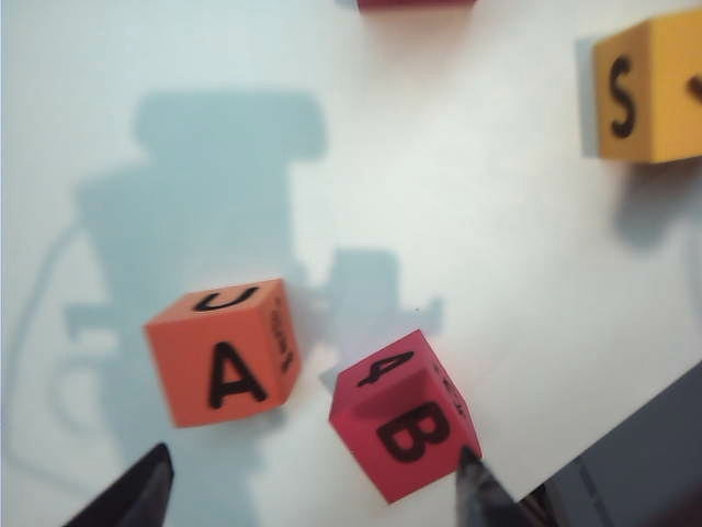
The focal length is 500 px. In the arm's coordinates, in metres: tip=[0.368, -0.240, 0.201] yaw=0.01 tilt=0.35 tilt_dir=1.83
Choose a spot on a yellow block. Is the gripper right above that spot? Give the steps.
Yellow block: pixel (647, 65)
Where the gripper would land: (372, 284)
Error right in the picture ≈ 0.099 m
Error up in the picture ≈ 0.096 m
Picture right, in the arm's axes = (cos(yaw), sin(yaw)) = (cos(0.01), sin(0.01)) = (1.000, 0.010)
Picture up, in the arm's axes = (-sin(yaw), cos(yaw)) = (-0.010, 1.000)
Move = error right * picture right + error up * picture up = 0.099 * (1.000, 0.010) + 0.096 * (-0.010, 1.000) = (0.098, 0.097) m
Target = tip + move = (0.368, -0.240) + (0.098, 0.097) = (0.466, -0.143) m
Distance to move = sqrt(0.098^2 + 0.097^2) = 0.138 m
Lined up (within 0.02 m)? 0.138 >= 0.02, so no
